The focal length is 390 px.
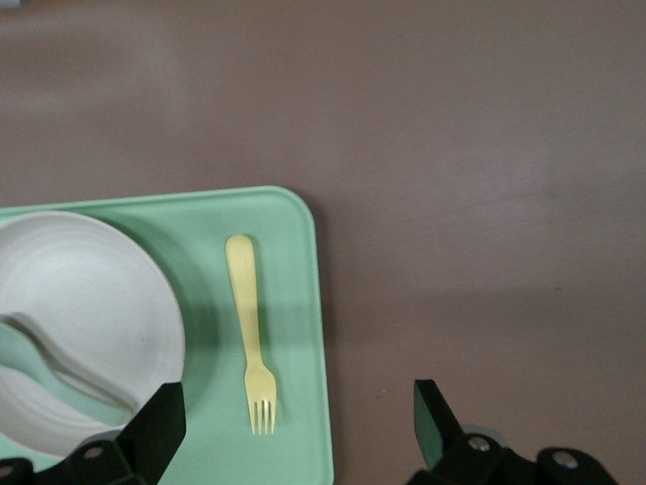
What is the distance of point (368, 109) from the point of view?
28.9 cm

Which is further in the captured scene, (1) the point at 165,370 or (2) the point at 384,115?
(1) the point at 165,370

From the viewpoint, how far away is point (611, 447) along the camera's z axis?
0.301 m

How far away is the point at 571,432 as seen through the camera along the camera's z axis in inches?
11.91

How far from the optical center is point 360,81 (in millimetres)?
287

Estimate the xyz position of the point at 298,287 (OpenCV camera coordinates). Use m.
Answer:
(-0.021, 0.034, 0.303)

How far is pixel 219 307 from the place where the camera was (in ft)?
1.016

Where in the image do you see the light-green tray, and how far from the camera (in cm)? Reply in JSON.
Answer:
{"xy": [303, 303], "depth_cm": 30.4}

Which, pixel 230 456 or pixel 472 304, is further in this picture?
pixel 230 456

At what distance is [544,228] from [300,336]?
202 mm

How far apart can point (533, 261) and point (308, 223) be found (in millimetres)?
171

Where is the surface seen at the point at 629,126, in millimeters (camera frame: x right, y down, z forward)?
(218, -84, 277)

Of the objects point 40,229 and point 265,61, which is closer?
point 265,61

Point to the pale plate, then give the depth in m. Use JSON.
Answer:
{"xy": [81, 303], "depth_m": 0.316}

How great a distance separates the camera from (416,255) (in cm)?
29.7

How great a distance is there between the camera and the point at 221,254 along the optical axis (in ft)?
1.002

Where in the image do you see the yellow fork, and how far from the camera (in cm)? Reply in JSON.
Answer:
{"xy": [253, 338], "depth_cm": 30.7}

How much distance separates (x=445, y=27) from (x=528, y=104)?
0.082 meters

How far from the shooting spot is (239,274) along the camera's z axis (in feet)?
0.986

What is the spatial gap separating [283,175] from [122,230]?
0.447 feet
